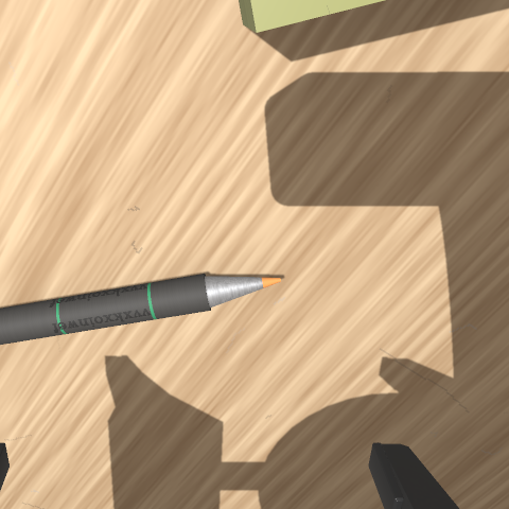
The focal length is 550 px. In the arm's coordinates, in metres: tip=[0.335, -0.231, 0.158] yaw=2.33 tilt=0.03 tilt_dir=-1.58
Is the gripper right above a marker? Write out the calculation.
Marker: at (73, 314)
Where the gripper would land: (194, 305)
Offset right in the picture ≈ -0.036 m
Offset up in the picture ≈ 0.003 m
Picture right, in the arm's axes = (cos(yaw), sin(yaw)) = (cos(2.33), sin(2.33)) = (-0.688, 0.725)
Picture up, in the arm's axes = (-sin(yaw), cos(yaw)) = (-0.725, -0.688)
Move = offset right × picture right + offset up × picture up = -0.036 × (-0.688, 0.725) + 0.003 × (-0.725, -0.688) = (0.023, -0.028) m
Goal = tip + move = (0.335, -0.231) + (0.023, -0.028) = (0.358, -0.259) m
Distance to move = √(0.023² + (-0.028)²) = 0.036 m
Lined up (within 0.02 m)? 0.036 ≥ 0.02, so no
